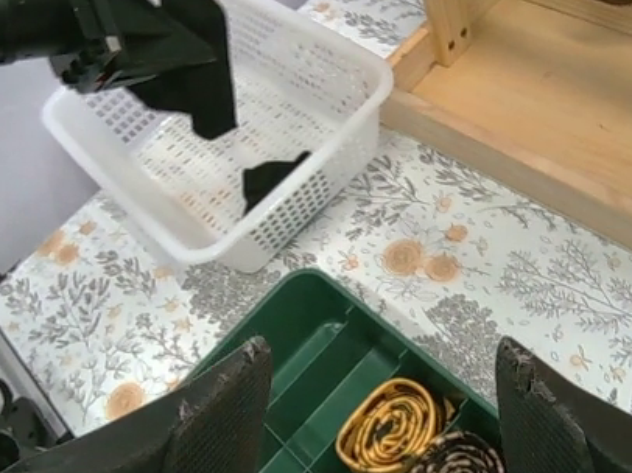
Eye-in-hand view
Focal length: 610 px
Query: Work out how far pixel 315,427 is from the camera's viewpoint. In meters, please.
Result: 0.518 meters.
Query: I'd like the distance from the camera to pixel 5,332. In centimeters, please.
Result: 71.2 centimeters.
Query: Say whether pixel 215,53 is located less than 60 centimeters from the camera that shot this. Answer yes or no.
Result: Yes.
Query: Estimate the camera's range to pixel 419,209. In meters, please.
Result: 0.604 meters.
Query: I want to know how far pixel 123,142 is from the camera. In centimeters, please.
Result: 77.9 centimeters.
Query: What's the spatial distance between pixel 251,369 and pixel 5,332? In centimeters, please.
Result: 67.7 centimeters.
